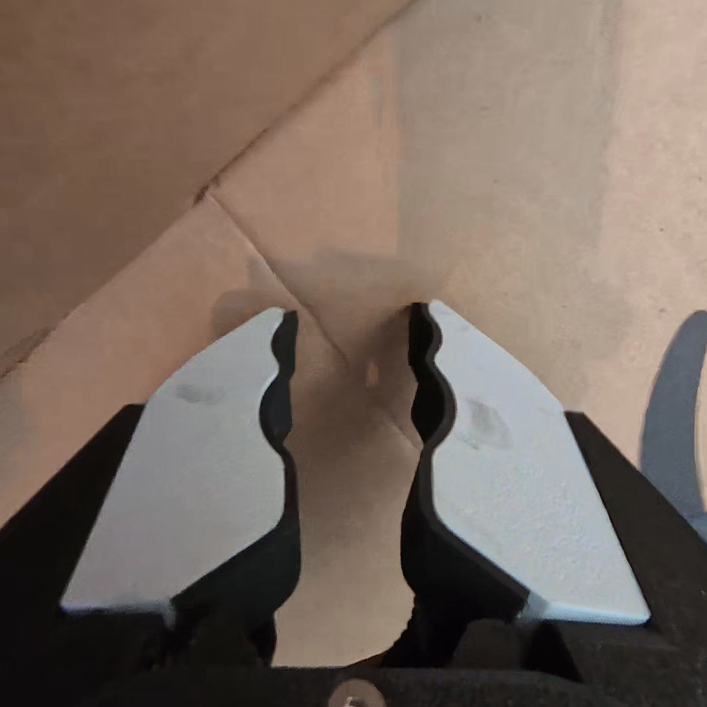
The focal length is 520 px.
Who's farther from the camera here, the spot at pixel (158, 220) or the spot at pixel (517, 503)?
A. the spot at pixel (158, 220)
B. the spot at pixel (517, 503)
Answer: A
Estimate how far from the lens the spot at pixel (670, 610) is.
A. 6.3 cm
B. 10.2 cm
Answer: A
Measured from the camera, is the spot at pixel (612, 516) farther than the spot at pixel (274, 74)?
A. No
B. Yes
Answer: A
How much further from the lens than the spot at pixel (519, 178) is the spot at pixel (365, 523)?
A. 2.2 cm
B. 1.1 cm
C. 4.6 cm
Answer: C
